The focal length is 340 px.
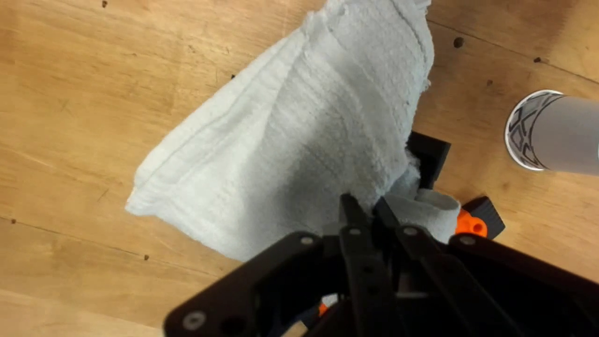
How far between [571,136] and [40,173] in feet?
1.542

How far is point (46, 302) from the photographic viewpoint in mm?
366

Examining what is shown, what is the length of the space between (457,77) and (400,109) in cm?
19.6

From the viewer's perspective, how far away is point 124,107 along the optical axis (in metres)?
0.323

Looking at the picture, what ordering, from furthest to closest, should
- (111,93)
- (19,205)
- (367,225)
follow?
(19,205)
(111,93)
(367,225)

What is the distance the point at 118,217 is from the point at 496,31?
1.329ft

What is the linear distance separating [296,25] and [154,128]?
16.4 cm

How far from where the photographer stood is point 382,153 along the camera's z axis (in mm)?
163

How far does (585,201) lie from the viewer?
13.97 inches

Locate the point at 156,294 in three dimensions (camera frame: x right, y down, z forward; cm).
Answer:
(-15.4, 13.2, 36.6)

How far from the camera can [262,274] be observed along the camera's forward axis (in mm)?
101

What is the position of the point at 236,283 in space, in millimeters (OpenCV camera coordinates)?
(-18, 32, 97)

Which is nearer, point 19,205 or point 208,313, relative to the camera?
point 208,313

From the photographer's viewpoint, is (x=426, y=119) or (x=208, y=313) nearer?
(x=208, y=313)

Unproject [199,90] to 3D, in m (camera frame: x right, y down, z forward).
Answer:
(-0.095, -0.075, 0.321)

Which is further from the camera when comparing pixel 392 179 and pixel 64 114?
pixel 64 114

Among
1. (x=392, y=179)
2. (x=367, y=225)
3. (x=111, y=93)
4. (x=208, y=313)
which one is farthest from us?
(x=111, y=93)

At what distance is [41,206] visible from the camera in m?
0.342

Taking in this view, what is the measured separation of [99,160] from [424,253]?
1.070 ft

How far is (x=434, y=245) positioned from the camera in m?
0.119

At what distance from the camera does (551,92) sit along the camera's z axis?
0.325 meters

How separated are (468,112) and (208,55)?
0.826ft

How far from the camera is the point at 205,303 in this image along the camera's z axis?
0.294ft
